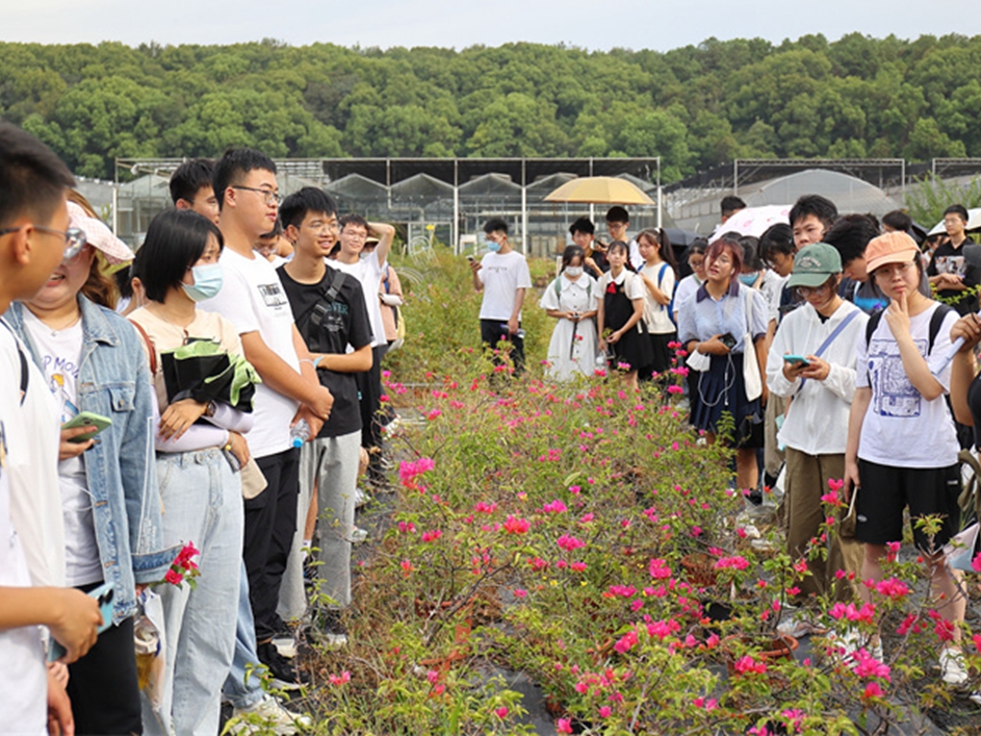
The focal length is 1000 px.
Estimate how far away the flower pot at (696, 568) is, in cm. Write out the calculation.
Edges: (680, 562), (715, 562)
Physical size ≈ 15.2 cm
Apparent size = 715 − 680 = 35 px
Depth = focal length × physical size / apparent size = 1000 × 15.2 / 35 = 434.3 cm
